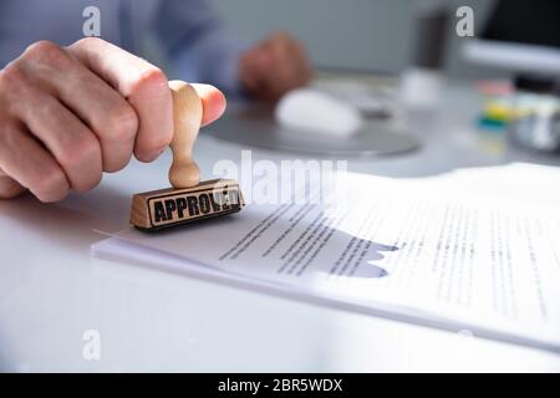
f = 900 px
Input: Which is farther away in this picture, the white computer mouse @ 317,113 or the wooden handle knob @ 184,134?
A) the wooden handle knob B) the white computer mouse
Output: B
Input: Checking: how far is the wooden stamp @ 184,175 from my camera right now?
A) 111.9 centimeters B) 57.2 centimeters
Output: B
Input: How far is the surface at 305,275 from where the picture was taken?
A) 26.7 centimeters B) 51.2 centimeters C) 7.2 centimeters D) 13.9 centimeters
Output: B
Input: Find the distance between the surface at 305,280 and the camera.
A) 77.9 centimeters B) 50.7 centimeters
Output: B
